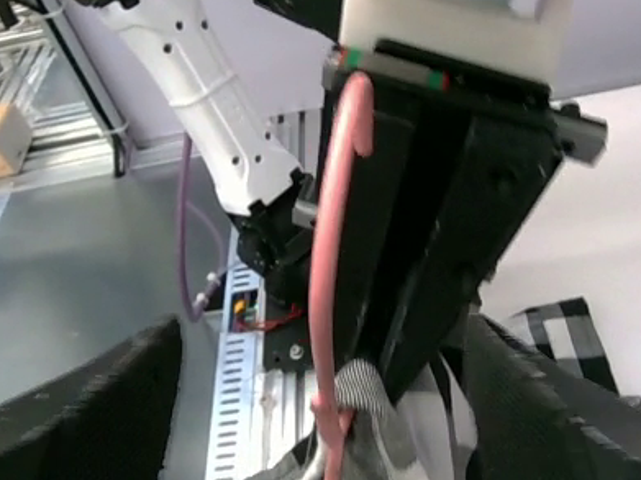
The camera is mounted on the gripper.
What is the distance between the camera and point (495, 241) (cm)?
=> 17.4
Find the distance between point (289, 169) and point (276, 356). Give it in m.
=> 0.183
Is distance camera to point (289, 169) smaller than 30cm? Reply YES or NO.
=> NO.
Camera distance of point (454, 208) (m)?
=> 0.171
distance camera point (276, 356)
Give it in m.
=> 0.614
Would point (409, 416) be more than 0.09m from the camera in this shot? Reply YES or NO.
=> YES.
